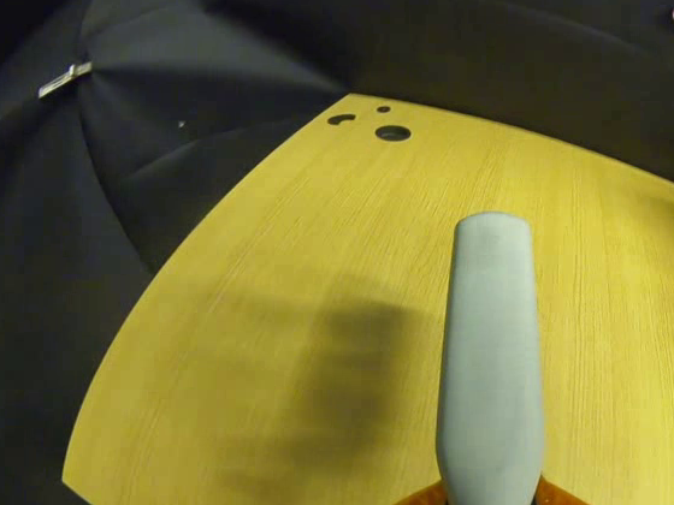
Input: Give me the range from the camera to the table @ 655,375. Use centimetres. Format: JSON
Output: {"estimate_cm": 25.3}
Input: Next: depth of the spot at pixel 250,125 minus depth of the spot at pixel 486,372. Use centimetres. Format: JSON
Output: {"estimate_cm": 67.2}
Input: Depth reading at the broom @ 490,351, in centimetres? Format: JSON
Output: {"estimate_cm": 11.3}
Input: Work out how far the spot at pixel 392,480 is from the broom @ 490,351. Use centimetres. Format: JSON
Output: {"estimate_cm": 19.5}
Input: Please tell me whether the spot at pixel 157,312 or the spot at pixel 217,107 is farther from the camera. Format: JSON
Output: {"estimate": "spot at pixel 217,107"}
Input: Work out which of the spot at pixel 392,480 and the spot at pixel 574,58 is closer to the camera. Format: JSON
Output: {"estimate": "spot at pixel 392,480"}
Input: How much distance lies between the table @ 655,375 and the spot at pixel 574,58, point to point, in centimetres? Format: JSON
Output: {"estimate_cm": 50.6}
